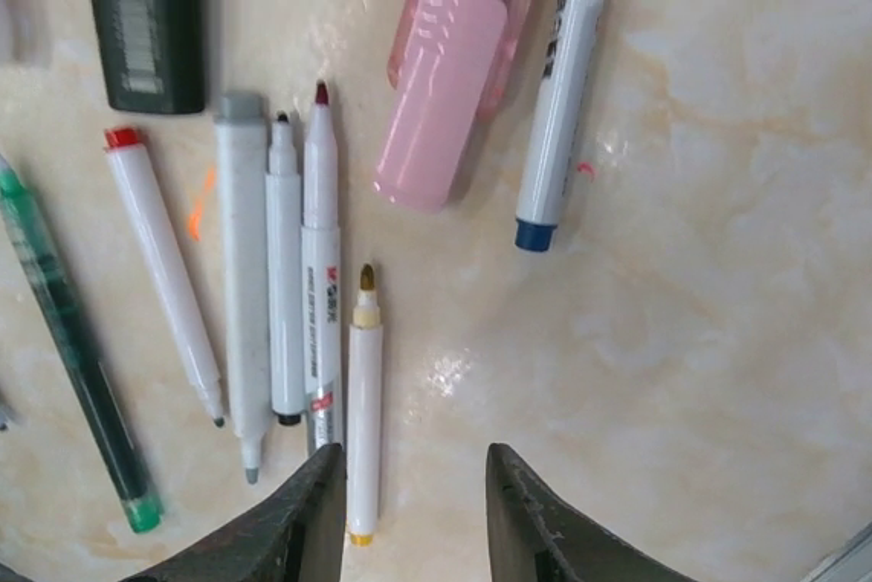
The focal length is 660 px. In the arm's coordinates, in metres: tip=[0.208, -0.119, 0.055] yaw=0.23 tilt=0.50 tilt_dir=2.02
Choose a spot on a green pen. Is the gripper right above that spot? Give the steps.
Green pen: pixel (26, 228)
Going straight down, the gripper lands at: (437, 384)
Gap right in the picture ≈ -0.113 m
Gap up in the picture ≈ 0.043 m
Picture right, in the arm's axes = (cos(yaw), sin(yaw)) = (cos(0.23), sin(0.23)) = (0.974, 0.228)
Picture up, in the arm's axes = (-sin(yaw), cos(yaw)) = (-0.228, 0.974)
Move = gap right * picture right + gap up * picture up = -0.113 * (0.974, 0.228) + 0.043 * (-0.228, 0.974) = (-0.120, 0.016) m
Goal = tip + move = (0.208, -0.119) + (-0.120, 0.016) = (0.088, -0.103) m
Distance to move = sqrt((-0.120)^2 + 0.016^2) = 0.121 m
Lined up (within 0.02 m)? 0.121 >= 0.02, so no
